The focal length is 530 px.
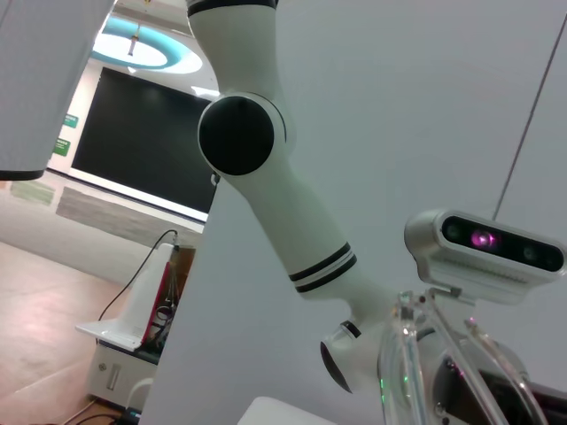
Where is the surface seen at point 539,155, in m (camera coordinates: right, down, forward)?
(0.330, -0.079, 0.715)

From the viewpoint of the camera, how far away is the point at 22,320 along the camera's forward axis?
2.623m

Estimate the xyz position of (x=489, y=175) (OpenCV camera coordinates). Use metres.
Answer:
(0.268, -0.052, 0.724)

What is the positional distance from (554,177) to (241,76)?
1.652 feet

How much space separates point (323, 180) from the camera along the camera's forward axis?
30.11 inches

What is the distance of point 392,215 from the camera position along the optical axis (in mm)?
747

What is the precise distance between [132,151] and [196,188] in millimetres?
743

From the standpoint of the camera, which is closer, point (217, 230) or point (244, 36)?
point (244, 36)

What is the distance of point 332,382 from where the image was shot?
766 mm

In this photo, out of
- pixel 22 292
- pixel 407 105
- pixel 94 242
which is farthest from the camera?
pixel 94 242

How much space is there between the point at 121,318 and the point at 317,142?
1.584 metres

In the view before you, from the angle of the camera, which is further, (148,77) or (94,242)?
(148,77)

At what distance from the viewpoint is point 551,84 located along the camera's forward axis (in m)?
0.711

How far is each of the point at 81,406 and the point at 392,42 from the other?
1.839 m

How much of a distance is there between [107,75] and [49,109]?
5.504 metres

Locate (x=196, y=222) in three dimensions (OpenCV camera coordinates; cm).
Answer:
(-92.5, 7.8, 533.4)

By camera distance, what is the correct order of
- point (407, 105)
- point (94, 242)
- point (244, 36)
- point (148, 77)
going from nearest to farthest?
1. point (244, 36)
2. point (407, 105)
3. point (94, 242)
4. point (148, 77)

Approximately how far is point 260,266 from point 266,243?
0.035 m

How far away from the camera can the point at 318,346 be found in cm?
77.0

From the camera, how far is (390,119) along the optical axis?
0.747 metres

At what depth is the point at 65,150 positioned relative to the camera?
536.9 centimetres

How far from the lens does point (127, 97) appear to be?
5289mm

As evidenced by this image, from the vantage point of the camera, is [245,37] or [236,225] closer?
[245,37]
